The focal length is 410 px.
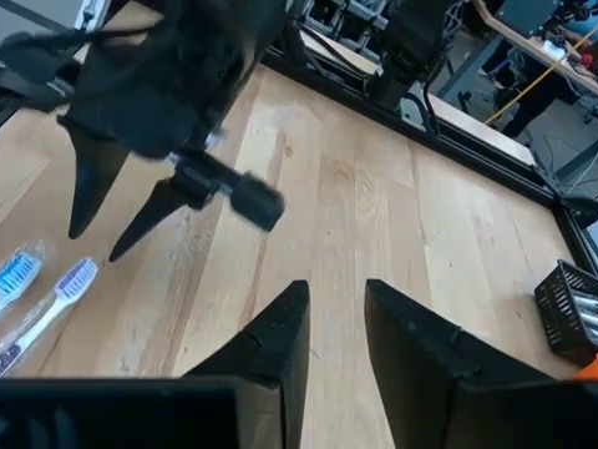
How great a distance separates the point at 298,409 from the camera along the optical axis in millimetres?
76

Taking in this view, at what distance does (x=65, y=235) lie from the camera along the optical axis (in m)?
0.281

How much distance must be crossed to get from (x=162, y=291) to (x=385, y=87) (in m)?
0.429

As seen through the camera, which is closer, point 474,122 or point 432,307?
point 432,307

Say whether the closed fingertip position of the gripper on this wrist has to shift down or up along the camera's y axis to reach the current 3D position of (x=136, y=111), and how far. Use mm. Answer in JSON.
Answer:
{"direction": "up", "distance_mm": 70}

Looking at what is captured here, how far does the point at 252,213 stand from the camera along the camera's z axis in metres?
0.233

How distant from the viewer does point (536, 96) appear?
2.758 metres

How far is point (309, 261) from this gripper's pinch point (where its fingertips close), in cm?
26.3

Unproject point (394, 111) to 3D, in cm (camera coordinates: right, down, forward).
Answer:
(14.0, -16.5, 59.1)

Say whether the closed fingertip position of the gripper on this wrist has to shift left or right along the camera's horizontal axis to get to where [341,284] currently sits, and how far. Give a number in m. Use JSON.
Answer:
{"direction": "right", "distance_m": 0.030}

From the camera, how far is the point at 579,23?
2.299 m

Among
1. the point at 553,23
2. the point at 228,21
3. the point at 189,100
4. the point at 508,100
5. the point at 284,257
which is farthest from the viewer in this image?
the point at 508,100

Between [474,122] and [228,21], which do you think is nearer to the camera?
[228,21]

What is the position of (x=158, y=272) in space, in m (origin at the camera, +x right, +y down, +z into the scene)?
(-0.104, 0.036, 0.297)

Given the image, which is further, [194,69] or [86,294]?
[86,294]

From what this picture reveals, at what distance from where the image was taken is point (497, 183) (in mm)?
651

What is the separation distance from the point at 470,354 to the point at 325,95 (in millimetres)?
541

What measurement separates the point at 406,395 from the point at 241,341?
0.033m

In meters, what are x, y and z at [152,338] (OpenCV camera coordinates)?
(-0.098, 0.076, 0.266)

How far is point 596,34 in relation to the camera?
238.1 cm

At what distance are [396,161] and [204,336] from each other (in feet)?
1.220

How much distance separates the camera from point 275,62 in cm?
53.8

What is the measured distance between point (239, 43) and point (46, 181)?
0.618 ft

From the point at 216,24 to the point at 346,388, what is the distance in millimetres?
265

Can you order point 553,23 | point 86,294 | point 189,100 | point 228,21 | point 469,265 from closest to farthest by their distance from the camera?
point 189,100 → point 228,21 → point 86,294 → point 469,265 → point 553,23

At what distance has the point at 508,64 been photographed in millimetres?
3027

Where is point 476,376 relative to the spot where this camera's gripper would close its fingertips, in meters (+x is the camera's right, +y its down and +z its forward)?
(0.016, 0.003, -0.051)
